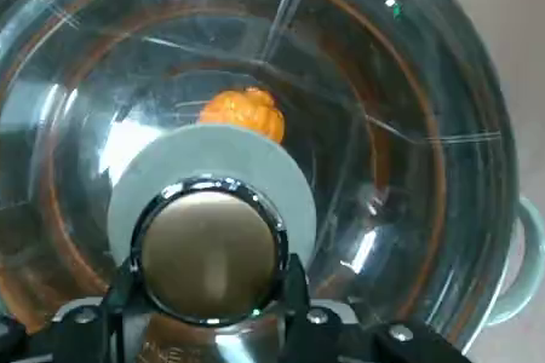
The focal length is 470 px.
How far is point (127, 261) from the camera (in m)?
0.136
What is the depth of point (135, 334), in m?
0.124
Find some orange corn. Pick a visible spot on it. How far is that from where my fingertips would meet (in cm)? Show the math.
Where the fingertips would meet: pixel (215, 278), depth ≈ 15.6 cm
Orange corn: pixel (241, 108), depth ≈ 21.8 cm
Forward = object depth - fingertip depth = 21.8 - 15.6 = 6.2 cm
Right of the fingertips ≈ 0.9 cm
Down from the fingertips ≈ -5.9 cm
Distance = sqrt(forward^2 + right^2 + down^2) = sqrt(6.2^2 + 0.9^2 + (-5.9)^2) = 8.6 cm
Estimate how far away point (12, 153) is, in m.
0.206
